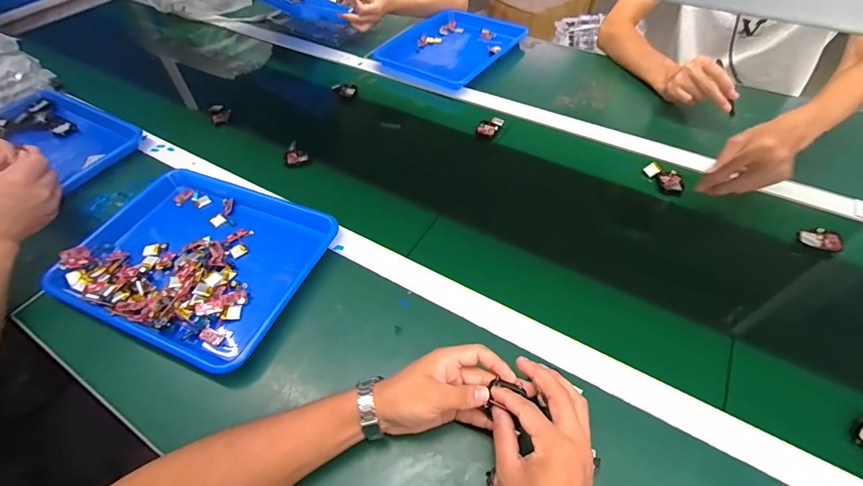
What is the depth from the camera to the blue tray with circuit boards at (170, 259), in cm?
55.1
